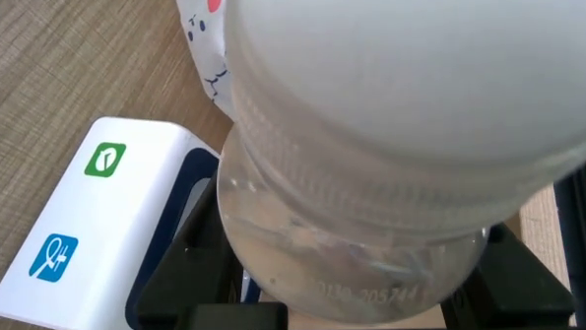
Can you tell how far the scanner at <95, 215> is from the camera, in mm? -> 142 mm
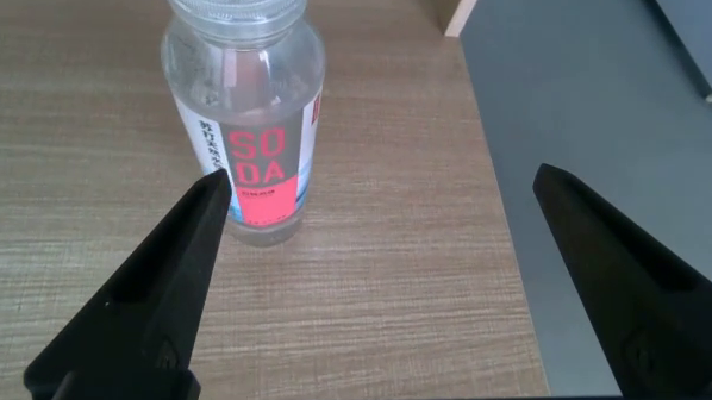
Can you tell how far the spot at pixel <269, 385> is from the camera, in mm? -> 225 mm
